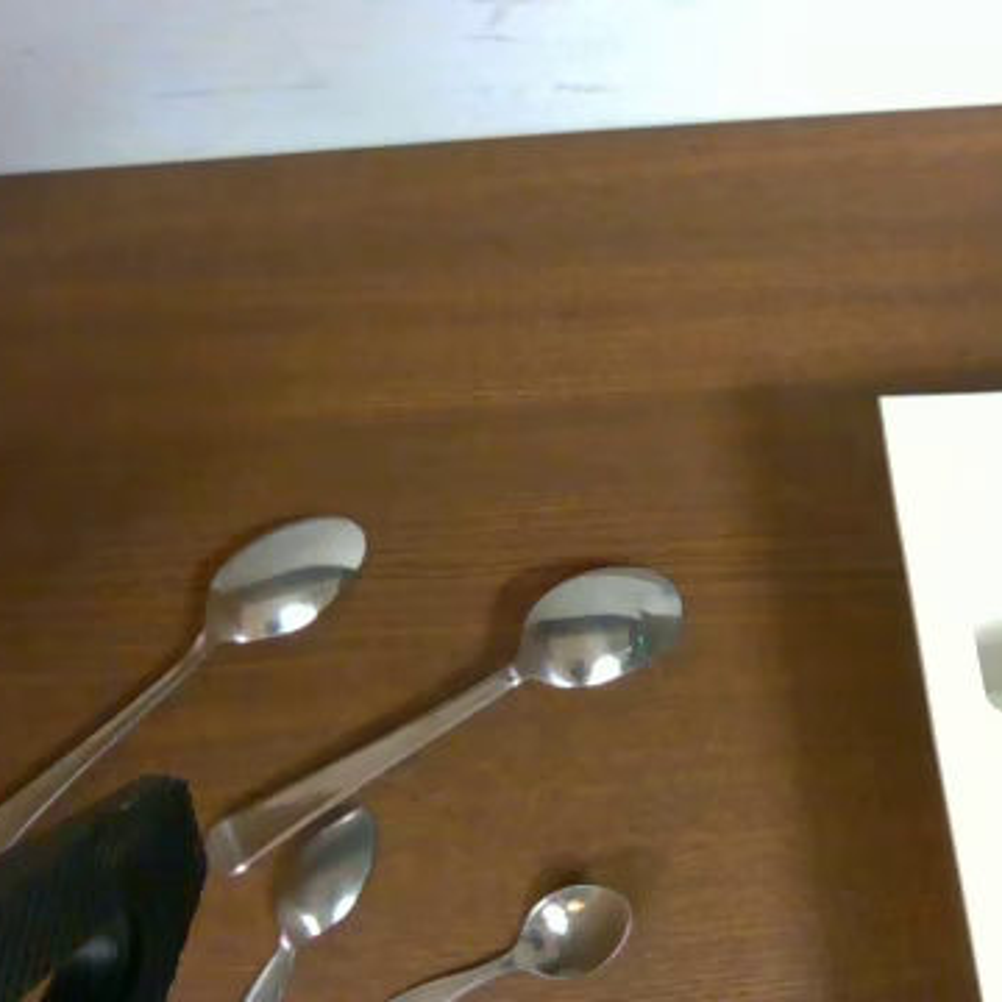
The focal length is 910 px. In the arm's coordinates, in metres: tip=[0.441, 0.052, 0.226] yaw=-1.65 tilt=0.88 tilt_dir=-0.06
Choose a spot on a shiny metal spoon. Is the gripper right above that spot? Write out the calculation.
Shiny metal spoon: at (279, 580)
Where the gripper would land: (644, 881)
Error right in the picture ~ -0.139 m
Error up in the picture ~ 0.103 m
Picture right, in the arm's axes = (cos(yaw), sin(yaw)) = (cos(-1.65), sin(-1.65)) = (-0.079, -0.997)
Picture up, in the arm's axes = (-sin(yaw), cos(yaw)) = (0.997, -0.079)
Move = error right * picture right + error up * picture up = -0.139 * (-0.079, -0.997) + 0.103 * (0.997, -0.079) = (0.114, 0.130) m
Target = tip + move = (0.441, 0.052) + (0.114, 0.130) = (0.555, 0.182) m
Length of the move = sqrt(0.114**2 + 0.130**2) = 0.173 m
Lined up (within 0.02 m)? 0.173 >= 0.02, so no
